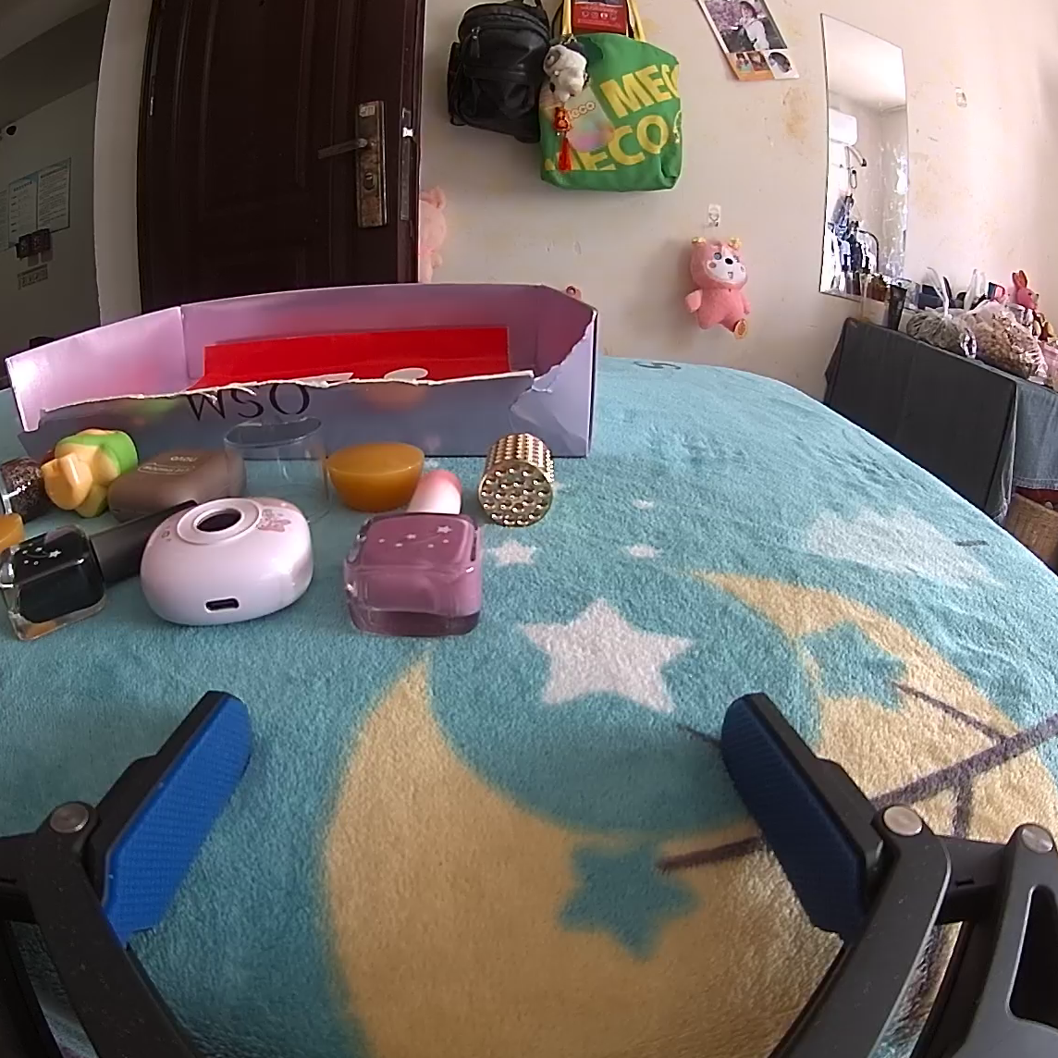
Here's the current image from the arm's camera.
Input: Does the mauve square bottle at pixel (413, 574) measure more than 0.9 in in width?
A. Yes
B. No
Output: A
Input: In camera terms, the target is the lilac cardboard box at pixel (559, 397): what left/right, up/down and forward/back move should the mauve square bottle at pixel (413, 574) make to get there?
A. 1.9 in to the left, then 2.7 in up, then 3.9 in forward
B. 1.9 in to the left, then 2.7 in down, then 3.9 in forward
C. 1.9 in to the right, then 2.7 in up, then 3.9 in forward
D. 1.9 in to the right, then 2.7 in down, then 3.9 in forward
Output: C
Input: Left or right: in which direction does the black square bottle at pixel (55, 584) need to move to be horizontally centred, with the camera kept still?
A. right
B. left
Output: A
